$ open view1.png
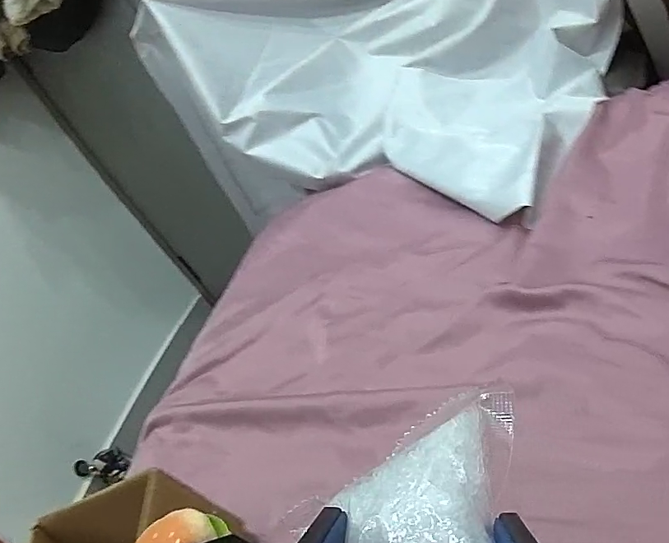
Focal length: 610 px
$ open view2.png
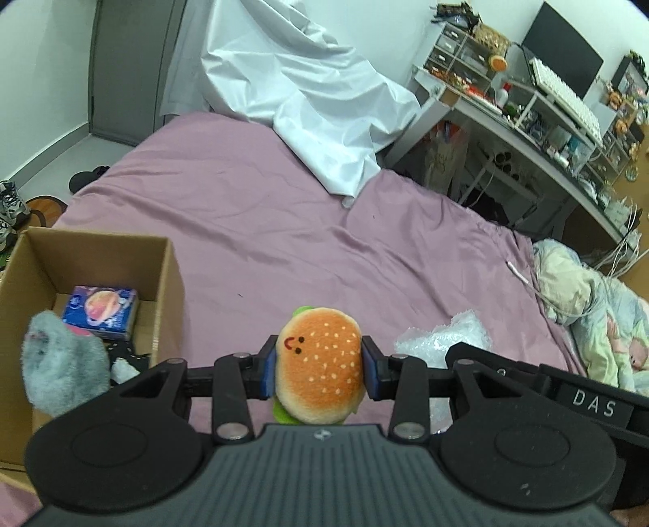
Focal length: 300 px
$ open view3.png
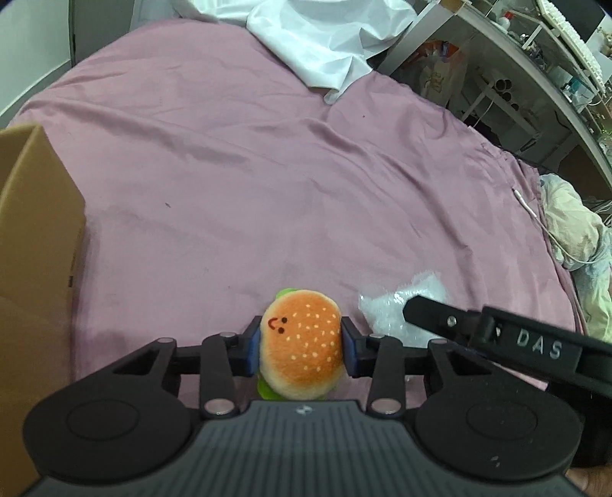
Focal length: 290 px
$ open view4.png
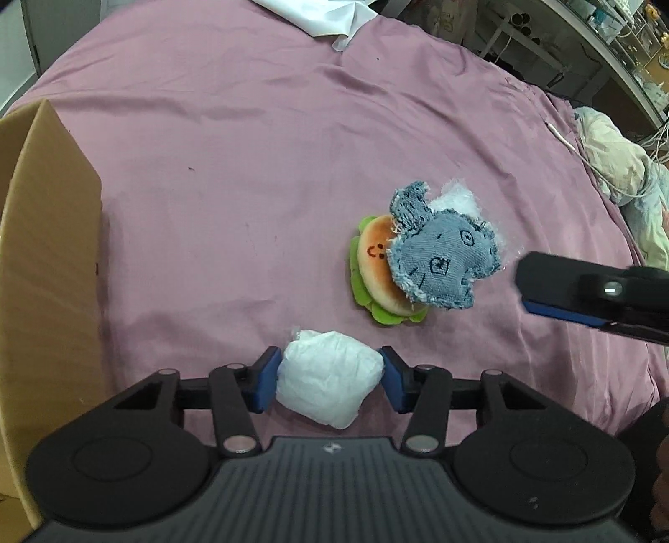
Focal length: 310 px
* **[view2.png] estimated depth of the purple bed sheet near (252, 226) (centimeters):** 36.2
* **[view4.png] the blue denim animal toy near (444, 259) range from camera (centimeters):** 13.5
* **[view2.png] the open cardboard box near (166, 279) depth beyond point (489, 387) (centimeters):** 10.4
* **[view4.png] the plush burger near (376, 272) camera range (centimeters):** 14.4
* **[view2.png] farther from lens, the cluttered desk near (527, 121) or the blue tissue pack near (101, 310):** cluttered desk
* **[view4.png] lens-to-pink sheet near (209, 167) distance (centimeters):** 18.1
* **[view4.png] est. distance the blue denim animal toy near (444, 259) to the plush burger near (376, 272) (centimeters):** 3.2
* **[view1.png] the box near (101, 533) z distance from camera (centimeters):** 36.5
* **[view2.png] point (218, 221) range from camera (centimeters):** 34.9
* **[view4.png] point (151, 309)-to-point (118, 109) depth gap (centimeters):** 3.5
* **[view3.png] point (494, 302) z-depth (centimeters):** 23.1
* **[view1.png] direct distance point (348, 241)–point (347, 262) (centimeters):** 3.2
